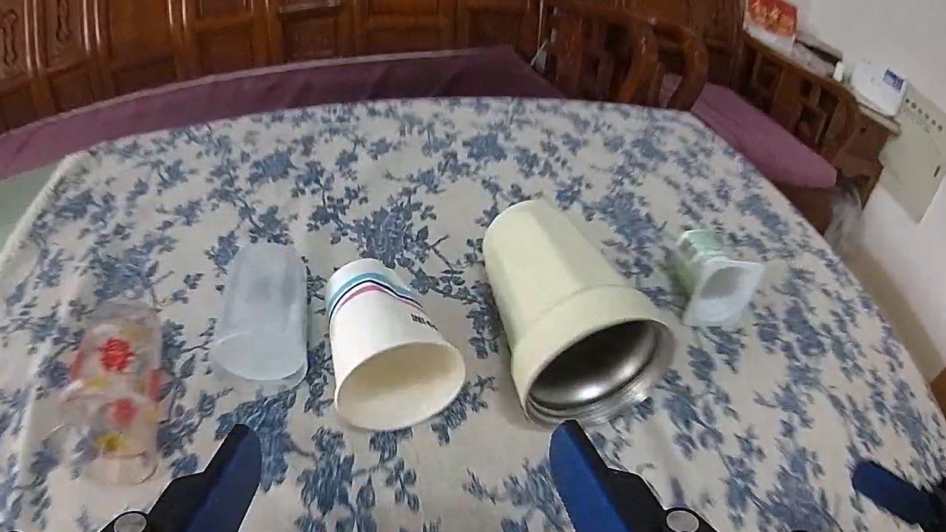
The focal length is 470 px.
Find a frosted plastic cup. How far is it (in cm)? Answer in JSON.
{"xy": [262, 316], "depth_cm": 26.2}
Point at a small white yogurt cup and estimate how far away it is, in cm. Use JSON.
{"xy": [715, 278], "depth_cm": 30.1}
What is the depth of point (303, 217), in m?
0.401
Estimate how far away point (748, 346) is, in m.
0.308
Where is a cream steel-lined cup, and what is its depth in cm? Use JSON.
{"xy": [567, 309], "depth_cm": 22.2}
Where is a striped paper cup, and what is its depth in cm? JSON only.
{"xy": [390, 346], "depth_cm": 22.3}
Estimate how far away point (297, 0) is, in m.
0.980
